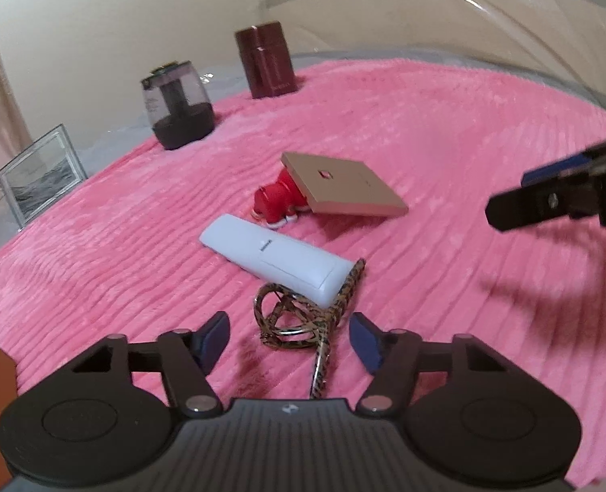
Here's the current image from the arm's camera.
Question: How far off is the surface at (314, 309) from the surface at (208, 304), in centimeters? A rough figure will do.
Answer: 8

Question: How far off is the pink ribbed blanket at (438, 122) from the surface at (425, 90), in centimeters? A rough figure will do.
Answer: 17

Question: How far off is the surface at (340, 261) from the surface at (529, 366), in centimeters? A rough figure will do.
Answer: 14

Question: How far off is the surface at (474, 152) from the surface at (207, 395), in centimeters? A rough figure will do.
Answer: 35

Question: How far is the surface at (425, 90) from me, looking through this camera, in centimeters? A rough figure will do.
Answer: 48

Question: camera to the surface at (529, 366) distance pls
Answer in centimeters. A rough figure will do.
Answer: 12

